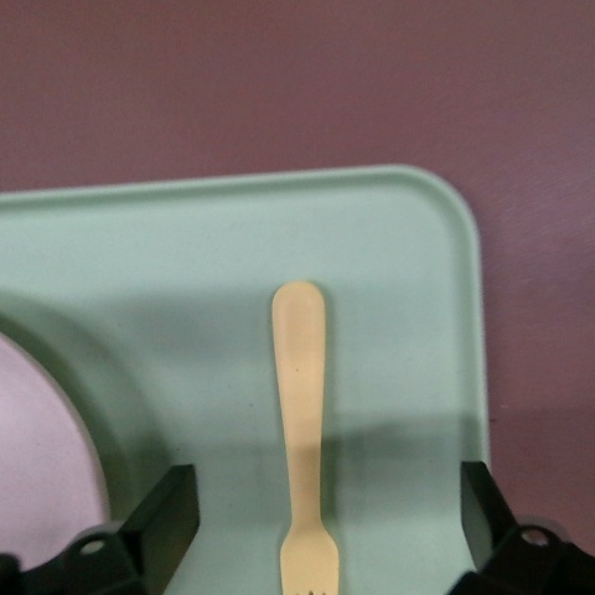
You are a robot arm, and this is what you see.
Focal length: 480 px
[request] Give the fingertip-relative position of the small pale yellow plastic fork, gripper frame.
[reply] It's 1.1 cm to the left, 5.4 cm down and 3.5 cm forward.
